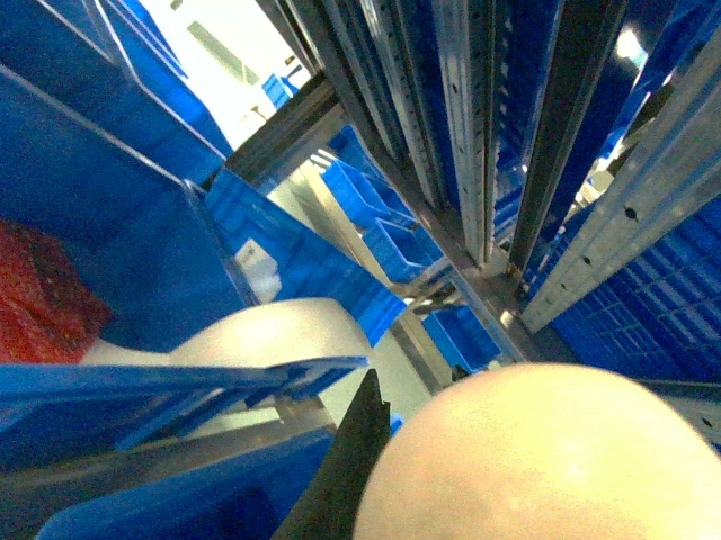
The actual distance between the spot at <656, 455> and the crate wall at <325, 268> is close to 26.6 in.
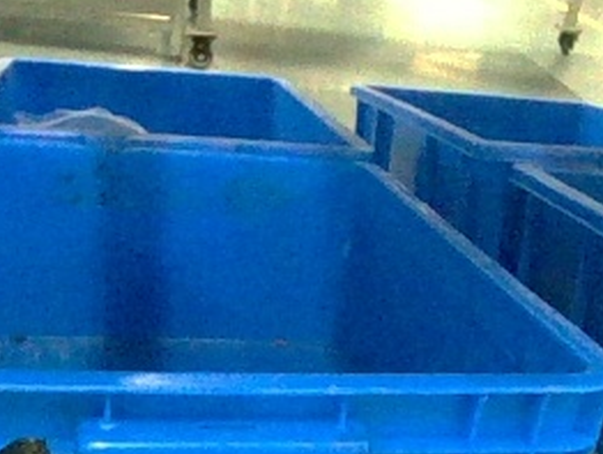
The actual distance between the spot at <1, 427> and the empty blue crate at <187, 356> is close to 17.2 in.
